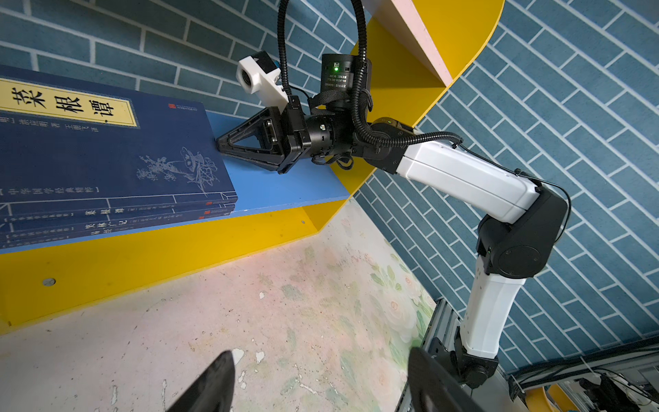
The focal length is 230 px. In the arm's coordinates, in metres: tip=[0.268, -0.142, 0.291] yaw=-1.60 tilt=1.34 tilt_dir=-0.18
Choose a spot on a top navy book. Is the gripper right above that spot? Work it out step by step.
Top navy book: at (122, 146)
Going straight down, the gripper lands: below the image
Gap right in the image ≈ -0.159 m
Gap up in the image ≈ 0.177 m
Image right, in the arm's axes = (cos(yaw), sin(yaw)) = (cos(-1.60), sin(-1.60)) = (-0.029, -1.000)
Image up, in the arm's axes = (-sin(yaw), cos(yaw)) = (1.000, -0.029)
Move = gap right × image right + gap up × image up = -0.159 × (-0.029, -1.000) + 0.177 × (1.000, -0.029) = (0.182, 0.154) m
New position = tip + move = (0.268, -0.142) + (0.182, 0.154) = (0.450, 0.012) m
Distance to move = √(0.182² + 0.154²) = 0.238 m
Lined up (within 0.02 m)? 0.238 ≥ 0.02, so no
